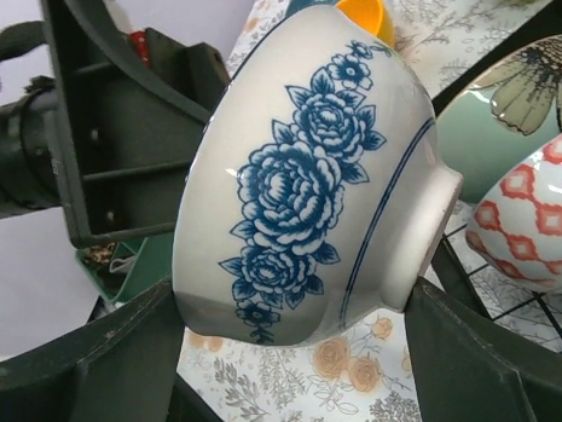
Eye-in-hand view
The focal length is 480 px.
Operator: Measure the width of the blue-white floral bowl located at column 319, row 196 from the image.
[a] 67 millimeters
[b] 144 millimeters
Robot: a
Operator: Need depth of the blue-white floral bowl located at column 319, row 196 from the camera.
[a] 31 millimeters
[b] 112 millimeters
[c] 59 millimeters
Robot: b
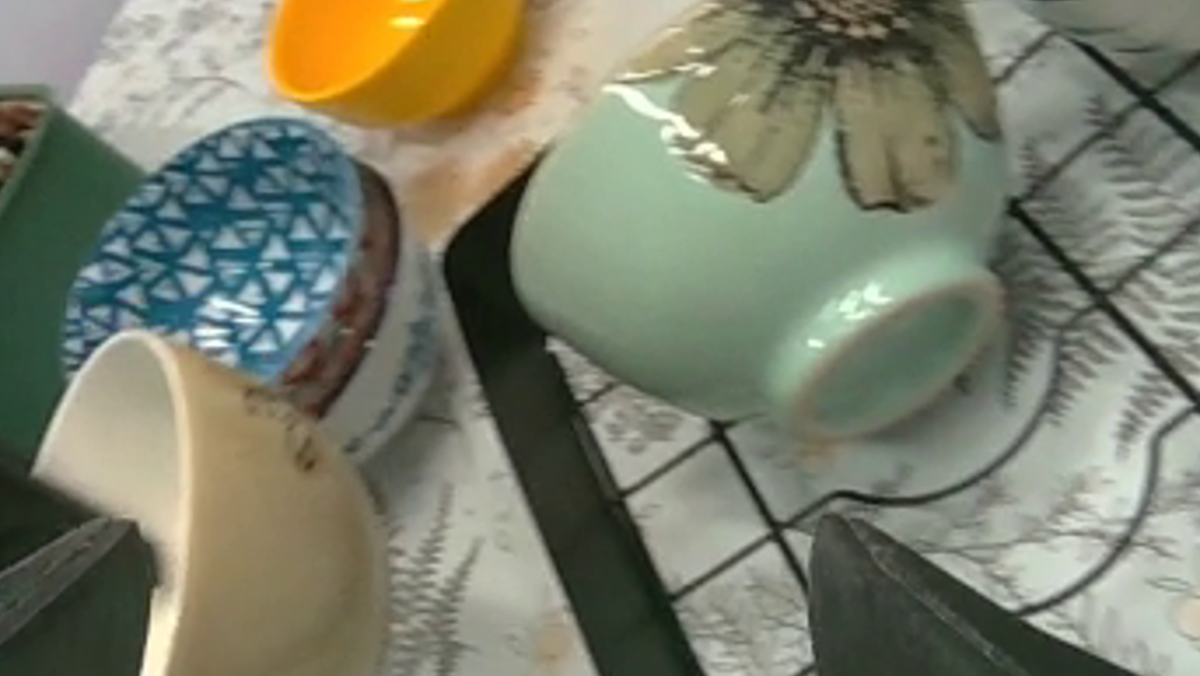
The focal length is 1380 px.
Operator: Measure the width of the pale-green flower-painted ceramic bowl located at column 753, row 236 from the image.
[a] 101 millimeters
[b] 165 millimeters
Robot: a
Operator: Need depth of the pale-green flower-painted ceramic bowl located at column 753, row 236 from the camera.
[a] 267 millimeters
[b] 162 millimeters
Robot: a
